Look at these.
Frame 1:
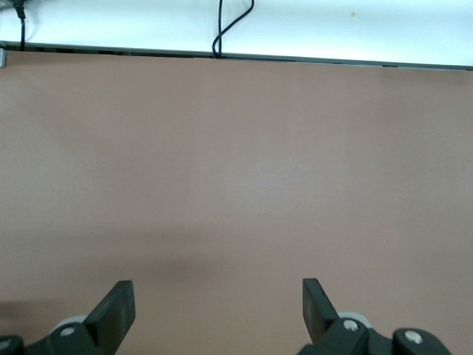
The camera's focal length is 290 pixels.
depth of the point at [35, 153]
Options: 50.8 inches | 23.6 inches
23.6 inches
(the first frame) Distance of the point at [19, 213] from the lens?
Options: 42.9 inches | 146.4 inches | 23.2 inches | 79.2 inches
23.2 inches
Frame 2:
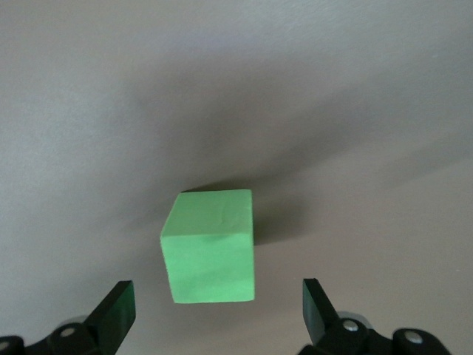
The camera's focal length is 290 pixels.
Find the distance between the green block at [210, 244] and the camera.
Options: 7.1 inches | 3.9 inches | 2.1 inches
7.1 inches
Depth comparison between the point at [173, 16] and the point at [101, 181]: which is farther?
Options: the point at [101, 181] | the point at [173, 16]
the point at [101, 181]
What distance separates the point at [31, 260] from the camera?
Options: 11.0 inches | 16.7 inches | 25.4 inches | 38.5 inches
11.0 inches
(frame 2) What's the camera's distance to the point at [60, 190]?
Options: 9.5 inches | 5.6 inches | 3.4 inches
9.5 inches
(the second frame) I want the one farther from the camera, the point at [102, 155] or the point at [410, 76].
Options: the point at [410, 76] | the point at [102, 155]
the point at [102, 155]
